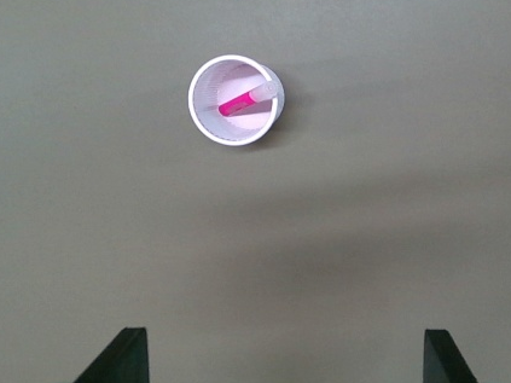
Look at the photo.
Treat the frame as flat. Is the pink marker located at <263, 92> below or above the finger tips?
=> above
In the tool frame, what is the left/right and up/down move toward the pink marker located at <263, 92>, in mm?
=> 44 mm to the left, 103 mm up
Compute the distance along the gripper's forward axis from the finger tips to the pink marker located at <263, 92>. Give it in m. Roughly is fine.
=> ~0.31 m
